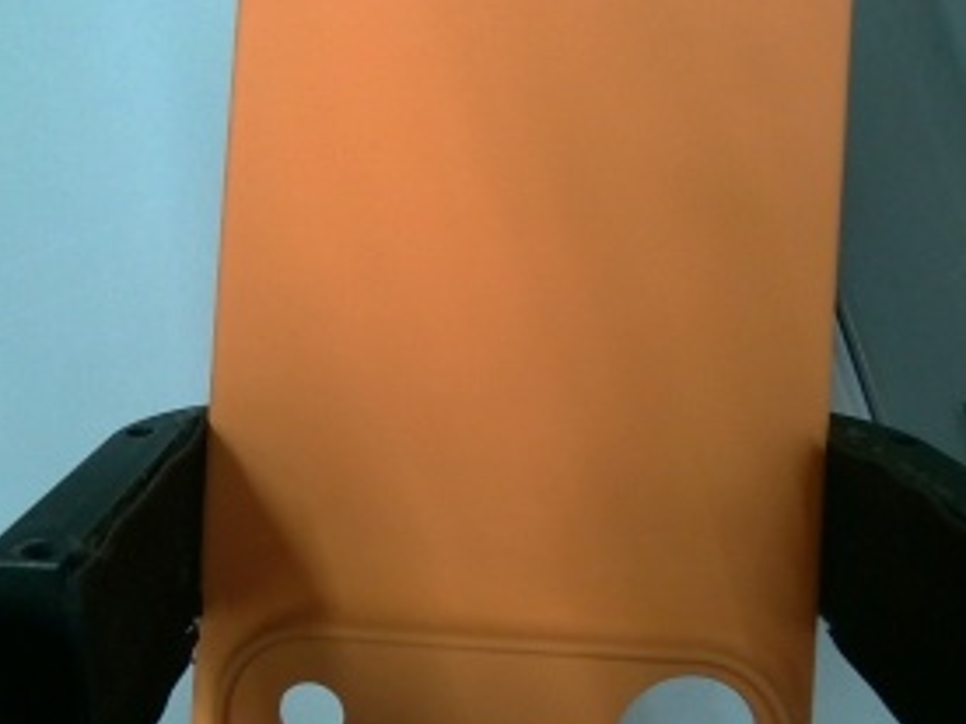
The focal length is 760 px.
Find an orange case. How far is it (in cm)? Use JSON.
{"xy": [519, 414], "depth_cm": 7.8}
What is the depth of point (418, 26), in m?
0.079
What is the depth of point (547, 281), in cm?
7.9
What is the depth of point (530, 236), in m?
0.079
